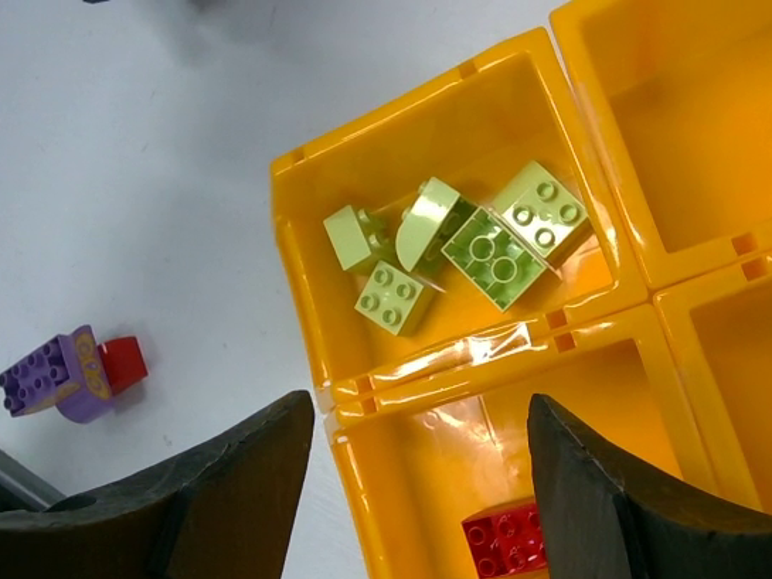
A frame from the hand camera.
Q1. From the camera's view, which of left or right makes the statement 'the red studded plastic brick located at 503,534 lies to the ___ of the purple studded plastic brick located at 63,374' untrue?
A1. Left.

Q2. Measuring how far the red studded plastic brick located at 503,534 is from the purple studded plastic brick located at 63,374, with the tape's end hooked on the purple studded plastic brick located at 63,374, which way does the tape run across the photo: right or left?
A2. Right.

